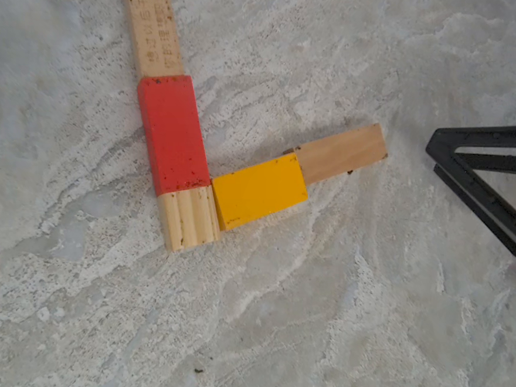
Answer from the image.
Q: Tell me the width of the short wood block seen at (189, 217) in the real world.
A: 31 mm
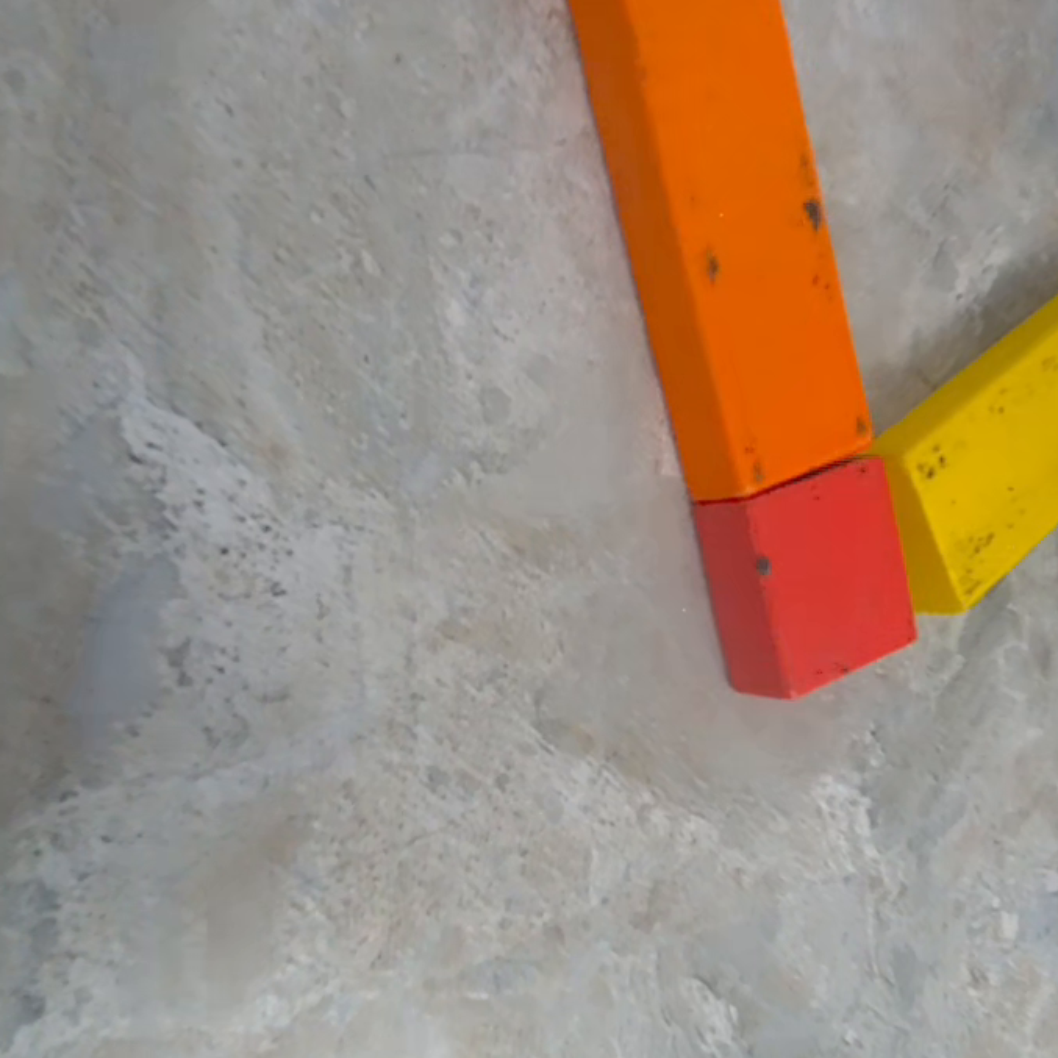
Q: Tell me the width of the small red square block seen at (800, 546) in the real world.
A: 32 mm
